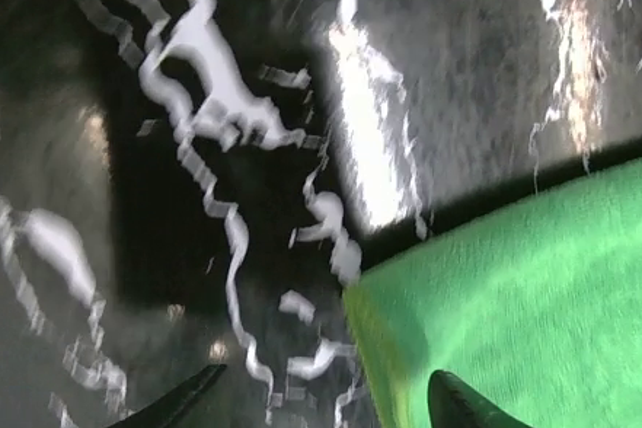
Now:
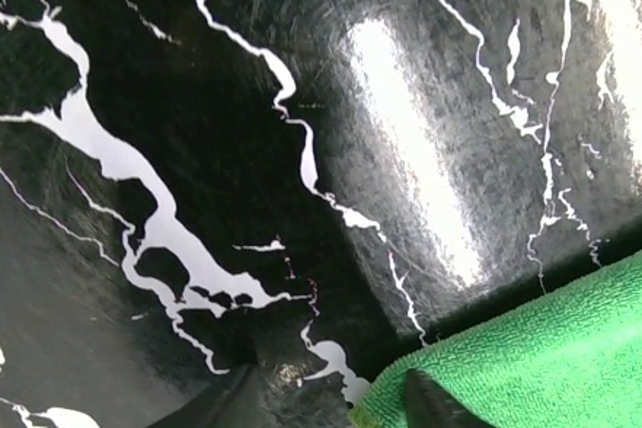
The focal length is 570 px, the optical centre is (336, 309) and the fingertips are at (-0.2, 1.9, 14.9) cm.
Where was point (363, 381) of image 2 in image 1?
[355, 247]
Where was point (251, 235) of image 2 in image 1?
[280, 58]
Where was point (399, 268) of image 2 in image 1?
[411, 132]
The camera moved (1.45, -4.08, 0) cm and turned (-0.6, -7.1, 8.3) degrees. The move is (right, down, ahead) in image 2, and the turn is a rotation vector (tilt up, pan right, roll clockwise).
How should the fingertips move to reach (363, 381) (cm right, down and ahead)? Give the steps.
Same point in image 1: (355, 247)
Lens distortion: small
Corrected for the turn = (355, 247) rotated by (0.6, 7.1, -8.3) degrees = (416, 233)
Shift in y = 233 - 381 = -148 px
Pixels from centre = 233 - 309 = -76 px
Depth = (focal length × move down - pixels from centre × move ahead) / shift = (570 × (-4.08) - (-76) × 0) / (-148) = (-2325.6 - 0) / (-148) = -2325.6 / (-148) = 15.7 cm
Right of the camera = (x - centre x) × depth / focal length = (363 - 336) × 15.7 / 570 = 0.7 cm
Down from the camera = (y - centre y) × depth / focal length = (381 - 309) × 15.7 / 570 = 2.0 cm
From the fingertips = (right, down, depth) - fingertips = (0.7, 2.0, 15.7) - (-0.2, 1.9, 14.9) = (0.9, 0.1, 0.8) cm
If I closed now, would that point be between the fingertips? yes
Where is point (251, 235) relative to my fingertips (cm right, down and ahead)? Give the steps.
Same point in image 1: (280, 58)
Lens distortion: small
Corrected for the turn = (280, 58) rotated by (0.6, 7.1, -8.3) degrees = (315, 59)
Shift in y = 59 - 235 = -176 px
Pixels from centre = 59 - 309 = -250 px
Depth = (focal length × move down - pixels from centre × move ahead) / shift = (570 × (-4.08) - (-250) × 0) / (-176) = (-2325.6 - 0) / (-176) = -2325.6 / (-176) = 13.2 cm
Right of the camera = (x - centre x) × depth / focal length = (251 - 336) × 13.2 / 570 = -2.0 cm
Down from the camera = (y - centre y) × depth / focal length = (235 - 309) × 13.2 / 570 = -1.7 cm
From the fingertips = (right, down, depth) - fingertips = (-2.0, -1.7, 13.2) - (-0.2, 1.9, 14.9) = (-1.8, -3.6, -1.7) cm
If I closed now, would that point be between the fingertips? no
